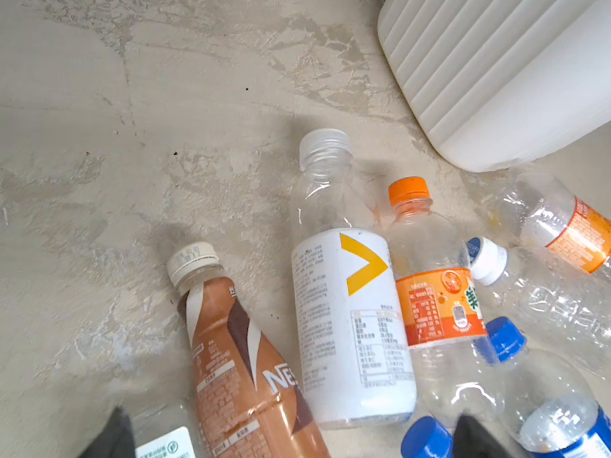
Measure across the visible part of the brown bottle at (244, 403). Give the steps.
True span ≈ 5.5 cm
Edge pixels: (199, 424), (294, 380)
Span in pixels = √((294 − 199)² + (424 − 380)²) = 105 px
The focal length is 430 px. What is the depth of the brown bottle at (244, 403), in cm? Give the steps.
Distance = focal length × true span ÷ span in pixels = 430 × 5.5 ÷ 105 = 22.5 cm
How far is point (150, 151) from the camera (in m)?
0.32
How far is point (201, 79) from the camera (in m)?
0.36
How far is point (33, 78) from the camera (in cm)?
31.8
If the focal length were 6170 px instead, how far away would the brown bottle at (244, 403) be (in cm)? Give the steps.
Distance = focal length × true span ÷ span in pixels = 6170 × 5.5 ÷ 105 = 323.2 cm
